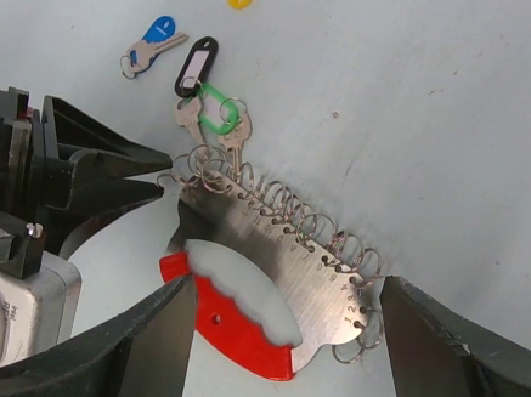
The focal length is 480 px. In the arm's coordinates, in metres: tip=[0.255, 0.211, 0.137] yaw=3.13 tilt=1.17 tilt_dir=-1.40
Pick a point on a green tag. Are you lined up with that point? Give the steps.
Green tag: at (220, 114)
Spot straight below the gripper: (380, 312)
Error right in the image ≈ -0.098 m
Error up in the image ≈ 0.133 m
Image right, in the arm's axes = (cos(yaw), sin(yaw)) = (cos(3.13), sin(3.13)) = (-1.000, 0.012)
Image up, in the arm's axes = (-sin(yaw), cos(yaw)) = (-0.012, -1.000)
Move = error right × image right + error up × image up = -0.098 × (-1.000, 0.012) + 0.133 × (-0.012, -1.000) = (0.096, -0.134) m
Target = tip + move = (0.255, 0.211) + (0.096, -0.134) = (0.351, 0.077) m
Distance to move = √(0.096² + (-0.134)²) = 0.165 m
Lined up (within 0.02 m)? 0.165 ≥ 0.02, so no
